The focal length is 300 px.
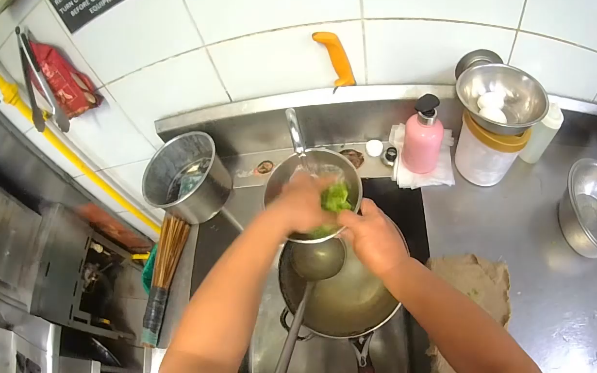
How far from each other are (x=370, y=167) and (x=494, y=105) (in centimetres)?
31.1

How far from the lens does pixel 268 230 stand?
1.289 ft

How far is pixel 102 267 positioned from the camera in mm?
1515

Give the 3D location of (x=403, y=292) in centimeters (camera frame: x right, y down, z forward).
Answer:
(14.6, 14.7, 38.3)

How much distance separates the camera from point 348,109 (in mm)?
622

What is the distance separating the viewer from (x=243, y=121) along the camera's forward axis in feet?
2.25

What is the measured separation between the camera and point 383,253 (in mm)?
416

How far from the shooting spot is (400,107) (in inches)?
23.27

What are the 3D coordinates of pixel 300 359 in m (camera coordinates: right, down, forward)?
(-0.003, 0.519, 0.798)

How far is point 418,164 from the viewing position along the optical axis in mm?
603

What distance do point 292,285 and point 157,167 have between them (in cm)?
44.4

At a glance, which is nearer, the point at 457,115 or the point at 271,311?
the point at 457,115

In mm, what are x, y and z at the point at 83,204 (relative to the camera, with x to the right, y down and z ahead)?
(-1028, 42, 1157)

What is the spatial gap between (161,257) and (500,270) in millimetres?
728

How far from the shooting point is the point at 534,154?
1.826 ft

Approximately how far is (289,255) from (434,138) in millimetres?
402

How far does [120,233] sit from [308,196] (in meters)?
1.46

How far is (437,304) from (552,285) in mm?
357

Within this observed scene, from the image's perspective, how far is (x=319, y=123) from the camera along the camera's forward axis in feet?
2.18
